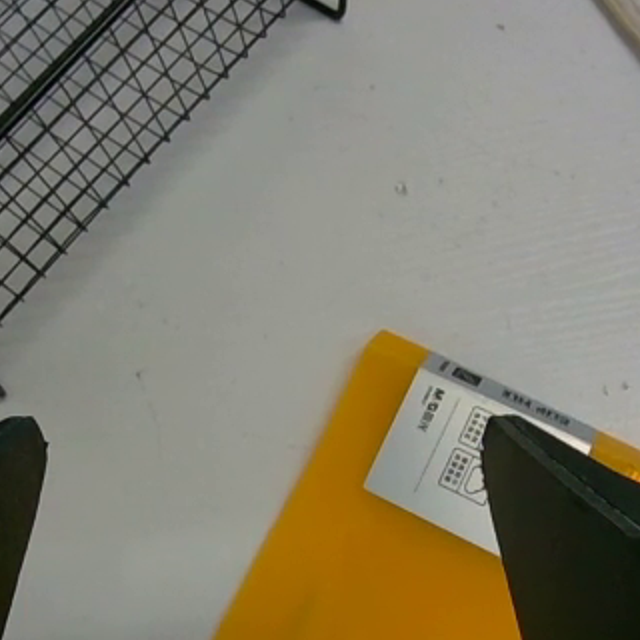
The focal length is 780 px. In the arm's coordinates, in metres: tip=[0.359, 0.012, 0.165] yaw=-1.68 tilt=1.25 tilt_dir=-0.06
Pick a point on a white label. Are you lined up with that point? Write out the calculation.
White label: at (429, 475)
Going straight down, the gripper lands at: (337, 540)
Error right in the picture ≈ 0.036 m
Error up in the picture ≈ 0.022 m
Picture right, in the arm's axes = (cos(yaw), sin(yaw)) = (cos(-1.68), sin(-1.68)) = (-0.109, -0.994)
Picture up, in the arm's axes = (-sin(yaw), cos(yaw)) = (0.994, -0.109)
Move = error right × picture right + error up × picture up = 0.036 × (-0.109, -0.994) + 0.022 × (0.994, -0.109) = (0.018, -0.038) m
Target = tip + move = (0.359, 0.012) + (0.018, -0.038) = (0.377, -0.026) m
Length of the move = √(0.018² + (-0.038)²) = 0.042 m
Lined up (within 0.02 m)? 0.042 ≥ 0.02, so no
